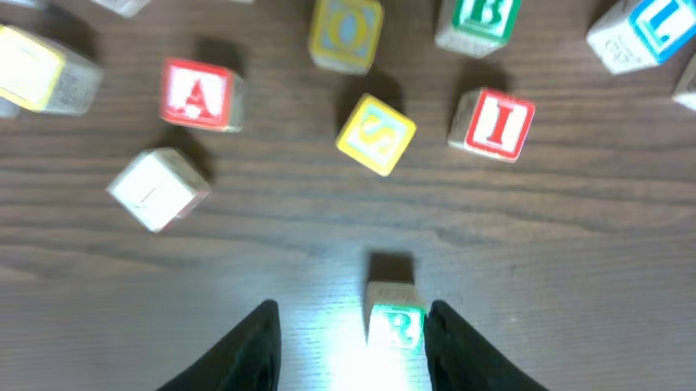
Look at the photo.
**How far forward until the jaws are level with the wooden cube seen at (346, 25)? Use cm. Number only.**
11.2

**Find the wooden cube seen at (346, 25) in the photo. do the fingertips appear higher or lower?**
lower

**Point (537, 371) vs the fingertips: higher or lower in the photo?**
lower

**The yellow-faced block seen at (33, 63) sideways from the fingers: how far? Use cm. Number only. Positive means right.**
-14.5

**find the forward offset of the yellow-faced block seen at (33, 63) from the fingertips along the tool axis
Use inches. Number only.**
3.9

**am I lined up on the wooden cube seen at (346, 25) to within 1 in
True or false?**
false

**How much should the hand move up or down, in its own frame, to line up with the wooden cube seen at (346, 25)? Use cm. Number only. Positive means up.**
7.1

